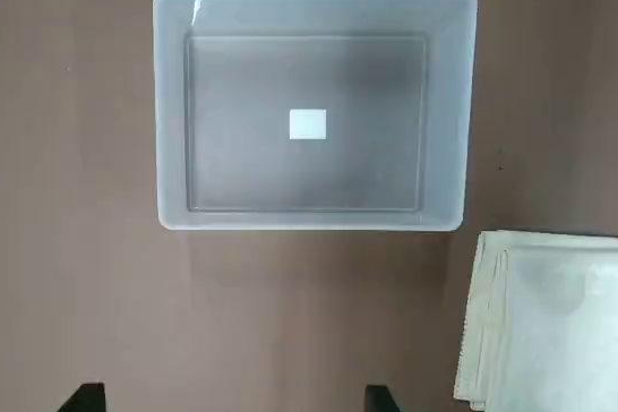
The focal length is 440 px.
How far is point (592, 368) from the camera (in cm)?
57.1
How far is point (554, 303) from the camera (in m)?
0.560
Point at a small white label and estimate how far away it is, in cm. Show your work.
Position in the image: (308, 123)
Endpoints: (289, 124), (325, 124)
Apparent size = 325 − 289 = 36 px
Physical size ≈ 4.5 cm
Depth = focal length × physical size / apparent size = 440 × 4.5 / 36 = 55.0 cm
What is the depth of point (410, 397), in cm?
59.6
